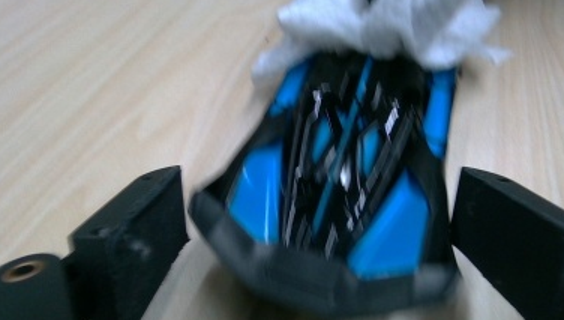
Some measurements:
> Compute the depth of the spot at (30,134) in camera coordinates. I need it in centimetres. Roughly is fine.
15 cm
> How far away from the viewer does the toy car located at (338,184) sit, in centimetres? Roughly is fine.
8 cm
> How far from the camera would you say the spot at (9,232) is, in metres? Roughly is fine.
0.13 m
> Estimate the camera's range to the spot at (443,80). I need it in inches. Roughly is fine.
4 in
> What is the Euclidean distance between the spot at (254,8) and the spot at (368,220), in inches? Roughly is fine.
7 in
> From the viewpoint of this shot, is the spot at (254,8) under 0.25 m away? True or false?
True
